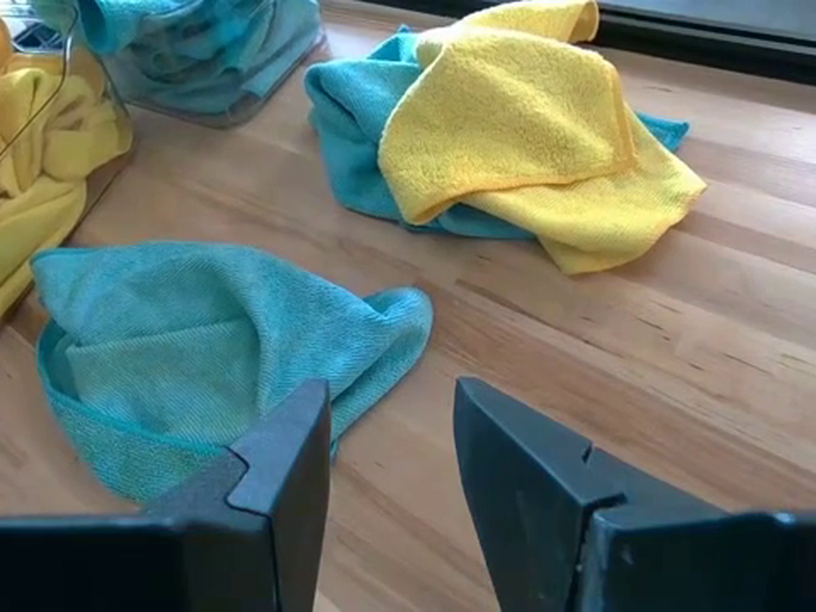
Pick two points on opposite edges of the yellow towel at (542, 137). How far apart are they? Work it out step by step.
Physical size ~ 14.4 cm
Edge pixels: (407, 219), (621, 90)
Apparent size = sqrt((621 - 407)**2 + (219 - 90)**2) = 250 px
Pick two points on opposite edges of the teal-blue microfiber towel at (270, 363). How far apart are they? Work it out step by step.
Physical size ~ 22.9 cm
Edge pixels: (40, 378), (420, 354)
Apparent size = sqrt((420 - 40)**2 + (378 - 354)**2) = 381 px
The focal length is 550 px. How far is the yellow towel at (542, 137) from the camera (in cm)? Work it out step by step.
Distance from the camera = focal length * physical size / apparent size = 550 * 14.4 / 250 = 31.7 cm
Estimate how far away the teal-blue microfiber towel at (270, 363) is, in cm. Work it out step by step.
Distance from the camera = focal length * physical size / apparent size = 550 * 22.9 / 381 = 33.1 cm
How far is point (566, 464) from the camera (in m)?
0.069
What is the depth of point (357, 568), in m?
0.255
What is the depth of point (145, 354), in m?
0.319
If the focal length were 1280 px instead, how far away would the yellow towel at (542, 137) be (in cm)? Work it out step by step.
Distance from the camera = focal length * physical size / apparent size = 1280 * 14.4 / 250 = 73.7 cm
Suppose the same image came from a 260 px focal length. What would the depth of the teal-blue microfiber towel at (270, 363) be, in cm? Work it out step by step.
Distance from the camera = focal length * physical size / apparent size = 260 * 22.9 / 381 = 15.6 cm
